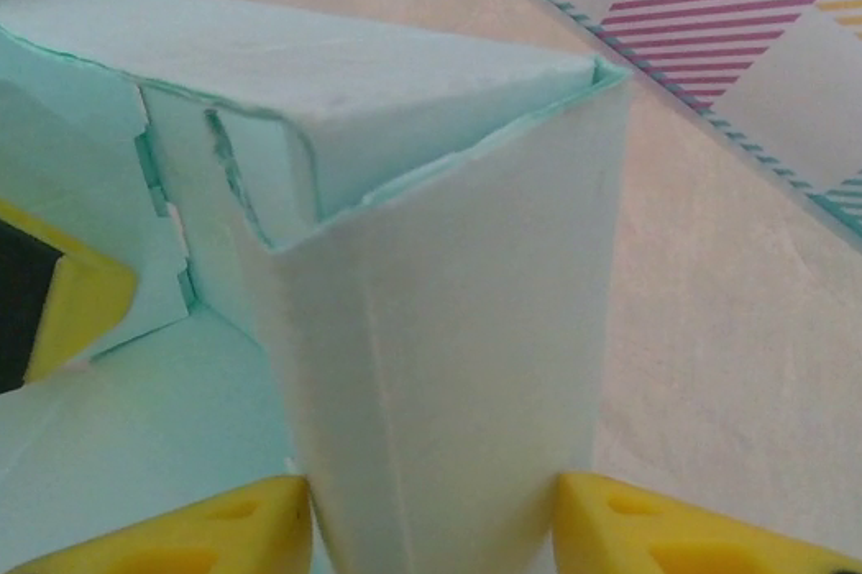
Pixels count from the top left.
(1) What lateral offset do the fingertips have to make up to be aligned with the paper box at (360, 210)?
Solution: Left by 0.7cm
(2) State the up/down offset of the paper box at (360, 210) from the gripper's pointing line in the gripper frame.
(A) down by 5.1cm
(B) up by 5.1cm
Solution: (B) up by 5.1cm
